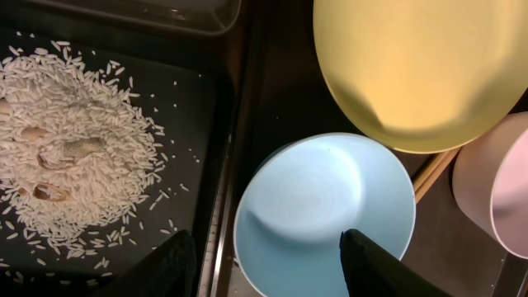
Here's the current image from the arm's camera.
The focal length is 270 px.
The distance separating the light blue bowl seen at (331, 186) from the fingertips is 12.5 centimetres.
Getting the TCP in line with the black tray seen at (195, 122) takes 4.8 centimetres left and 0.8 centimetres up.
In this image, the yellow plate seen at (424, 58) sits on the gripper's right.
In tool coordinates, the vertical delta from the gripper's pointing axis to the yellow plate is 4.5 centimetres up.
The axial distance from the jaws to the black tray seen at (195, 122) is 10.1 centimetres.
The forward distance from the fingertips along the gripper's pointing direction to the yellow plate is 14.2 centimetres.
